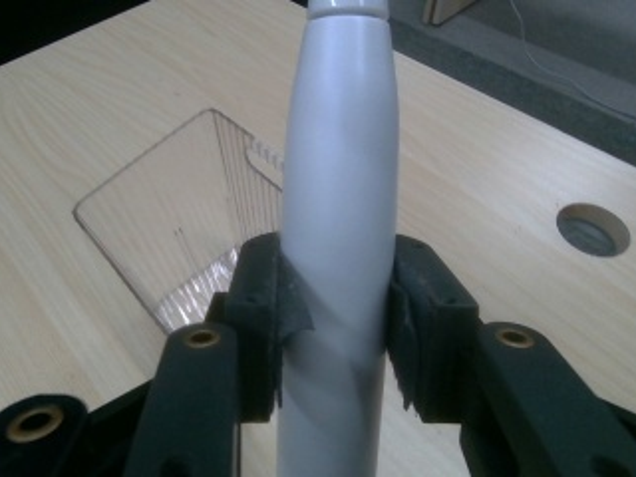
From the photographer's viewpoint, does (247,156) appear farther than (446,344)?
Yes

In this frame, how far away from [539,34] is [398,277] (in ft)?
6.545

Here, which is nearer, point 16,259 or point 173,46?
point 16,259

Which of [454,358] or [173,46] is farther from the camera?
[173,46]

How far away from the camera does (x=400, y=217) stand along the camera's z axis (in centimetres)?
33.5

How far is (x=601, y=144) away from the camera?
4.528ft

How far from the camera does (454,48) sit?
5.480 feet

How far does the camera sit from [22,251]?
0.313 m

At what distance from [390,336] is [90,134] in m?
0.394

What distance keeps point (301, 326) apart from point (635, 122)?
173.4 centimetres

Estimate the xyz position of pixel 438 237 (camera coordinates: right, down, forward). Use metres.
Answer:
(0.088, -0.001, 0.324)

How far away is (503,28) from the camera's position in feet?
5.715

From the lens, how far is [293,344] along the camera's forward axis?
90 mm

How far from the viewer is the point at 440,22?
175.2 cm

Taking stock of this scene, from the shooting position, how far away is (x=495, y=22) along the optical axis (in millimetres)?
1767

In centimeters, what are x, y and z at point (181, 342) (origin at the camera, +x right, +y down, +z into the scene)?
(-2.1, 1.6, 6.6)

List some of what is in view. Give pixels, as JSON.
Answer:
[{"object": "clear box", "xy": [177, 225]}]

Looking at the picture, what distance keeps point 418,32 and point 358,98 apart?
1870 millimetres
